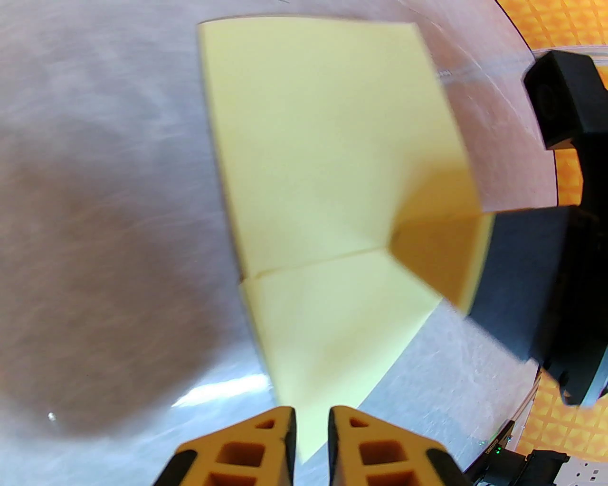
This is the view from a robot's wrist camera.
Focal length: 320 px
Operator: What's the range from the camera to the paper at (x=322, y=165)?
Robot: 12.1 centimetres
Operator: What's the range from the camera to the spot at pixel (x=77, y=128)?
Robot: 7.3 centimetres
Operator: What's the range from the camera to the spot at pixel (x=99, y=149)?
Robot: 7.9 centimetres
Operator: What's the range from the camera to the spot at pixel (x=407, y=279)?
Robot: 14.7 centimetres
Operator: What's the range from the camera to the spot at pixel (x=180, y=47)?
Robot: 8.8 centimetres
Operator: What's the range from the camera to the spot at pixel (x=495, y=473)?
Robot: 30.6 centimetres
